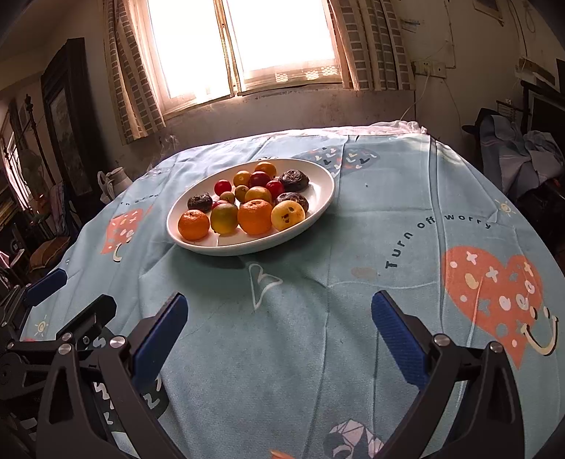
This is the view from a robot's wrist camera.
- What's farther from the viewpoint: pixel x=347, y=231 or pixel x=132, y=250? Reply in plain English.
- Pixel x=132, y=250, I'd say.
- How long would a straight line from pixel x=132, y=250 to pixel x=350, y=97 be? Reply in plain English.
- 1.094 meters or so.
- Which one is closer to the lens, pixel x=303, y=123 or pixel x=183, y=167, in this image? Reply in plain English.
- Pixel x=183, y=167, it seems.
